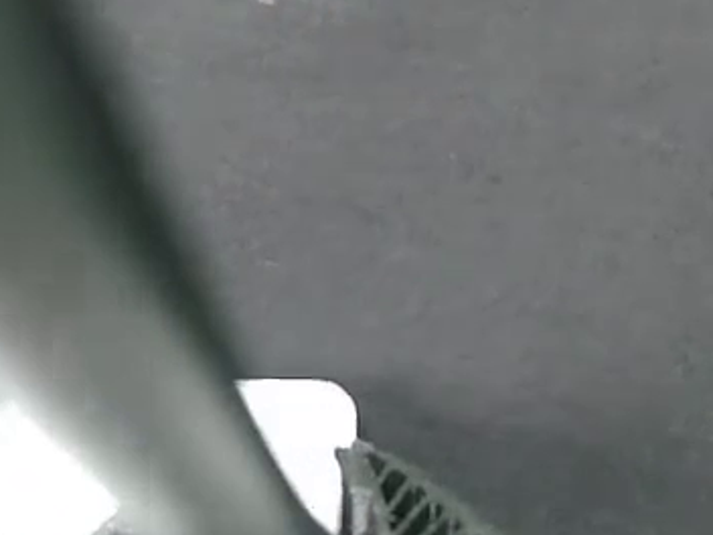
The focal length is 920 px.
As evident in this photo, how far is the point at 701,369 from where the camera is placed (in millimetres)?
139

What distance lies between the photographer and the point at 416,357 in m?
0.142

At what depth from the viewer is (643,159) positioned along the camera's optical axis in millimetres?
140

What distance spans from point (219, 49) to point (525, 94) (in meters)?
0.047

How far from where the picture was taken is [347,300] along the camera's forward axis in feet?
0.468

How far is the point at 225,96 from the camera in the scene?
144mm

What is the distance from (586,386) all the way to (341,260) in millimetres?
42

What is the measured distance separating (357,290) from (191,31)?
0.047 m

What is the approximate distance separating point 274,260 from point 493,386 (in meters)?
0.039

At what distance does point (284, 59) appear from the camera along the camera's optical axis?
0.143 m

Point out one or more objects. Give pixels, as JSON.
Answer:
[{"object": "white plug", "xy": [33, 493]}, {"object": "blurred black cable", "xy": [33, 246]}]

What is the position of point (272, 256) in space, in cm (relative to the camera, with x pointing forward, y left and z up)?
(14.3, 1.3, 0.2)

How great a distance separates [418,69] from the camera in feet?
0.466

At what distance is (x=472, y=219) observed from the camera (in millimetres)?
142

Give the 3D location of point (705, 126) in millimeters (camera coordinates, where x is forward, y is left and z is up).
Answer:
(139, -52, 21)
